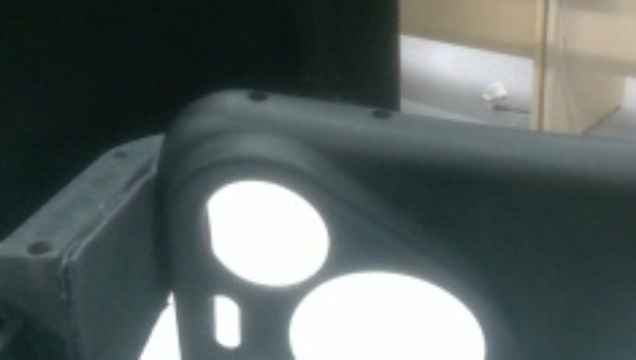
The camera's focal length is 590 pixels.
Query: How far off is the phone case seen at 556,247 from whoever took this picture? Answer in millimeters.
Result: Relative to the camera, the phone case seen at 556,247 sits at a depth of 81 mm.
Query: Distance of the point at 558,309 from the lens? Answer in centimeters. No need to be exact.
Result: The point at 558,309 is at a depth of 8 cm.
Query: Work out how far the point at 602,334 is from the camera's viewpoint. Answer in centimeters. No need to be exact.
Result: The point at 602,334 sits 8 cm from the camera.
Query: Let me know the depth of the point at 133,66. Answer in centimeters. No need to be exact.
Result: From the viewpoint of this photo, the point at 133,66 is 134 cm away.
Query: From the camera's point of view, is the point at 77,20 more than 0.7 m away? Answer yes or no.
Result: yes
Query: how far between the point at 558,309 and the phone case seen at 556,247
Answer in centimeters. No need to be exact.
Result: Measured point to point, the point at 558,309 and the phone case seen at 556,247 are 1 cm apart.
